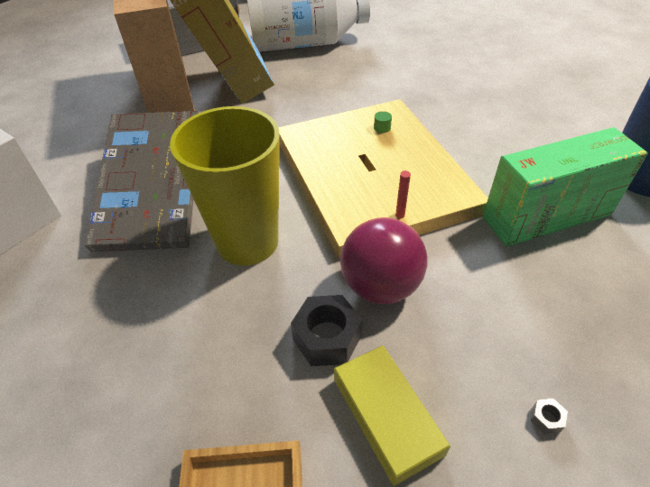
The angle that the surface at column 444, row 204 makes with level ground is 0°.
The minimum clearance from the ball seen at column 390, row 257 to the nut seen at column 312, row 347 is 7 mm.
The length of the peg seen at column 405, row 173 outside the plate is 40 mm.
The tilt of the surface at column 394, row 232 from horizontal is 10°.
